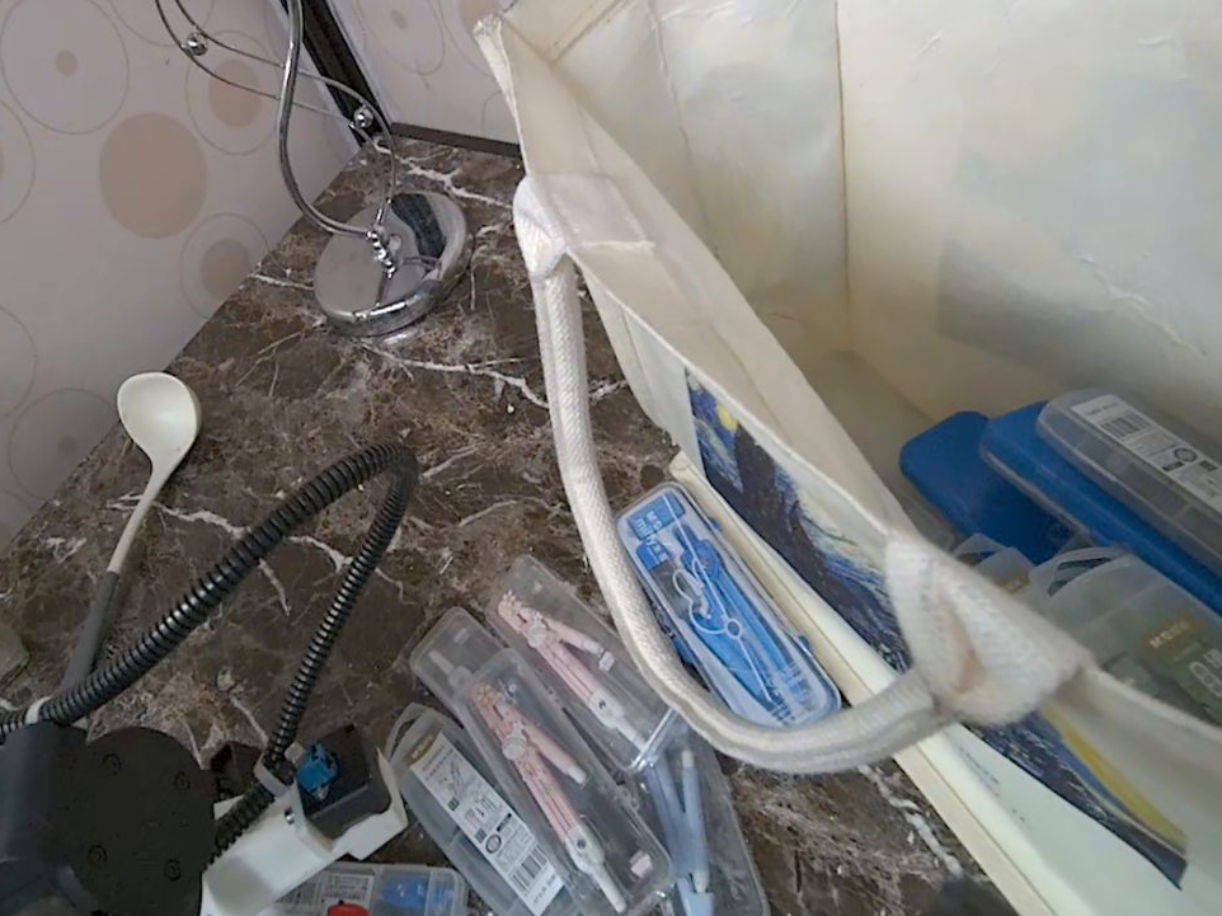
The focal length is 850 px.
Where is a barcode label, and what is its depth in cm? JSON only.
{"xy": [474, 807], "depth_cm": 43.7}
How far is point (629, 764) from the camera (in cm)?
40.9
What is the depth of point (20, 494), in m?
0.78
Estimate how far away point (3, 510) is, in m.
0.77
